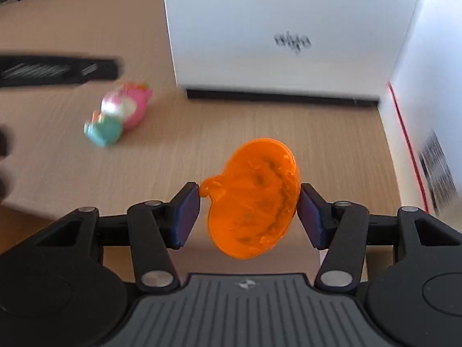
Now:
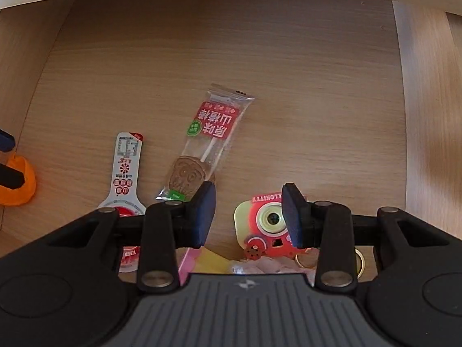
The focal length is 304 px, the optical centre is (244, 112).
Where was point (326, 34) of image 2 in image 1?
hidden
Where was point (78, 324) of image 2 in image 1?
on the gripper
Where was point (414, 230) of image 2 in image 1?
on the gripper
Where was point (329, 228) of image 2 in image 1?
on the gripper
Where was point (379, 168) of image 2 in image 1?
out of view
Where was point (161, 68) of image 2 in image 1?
hidden
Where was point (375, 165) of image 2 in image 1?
out of view
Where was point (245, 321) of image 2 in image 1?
on the gripper
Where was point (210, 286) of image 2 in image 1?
on the gripper
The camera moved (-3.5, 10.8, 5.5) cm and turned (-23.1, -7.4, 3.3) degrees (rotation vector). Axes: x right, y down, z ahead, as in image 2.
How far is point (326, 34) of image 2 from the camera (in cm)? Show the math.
In image 1: hidden, so can't triangulate
Estimated depth ≈ 26.8 cm
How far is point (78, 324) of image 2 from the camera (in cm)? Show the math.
In image 1: it moves with the camera, so can't triangulate
Estimated depth ≈ 3.7 cm
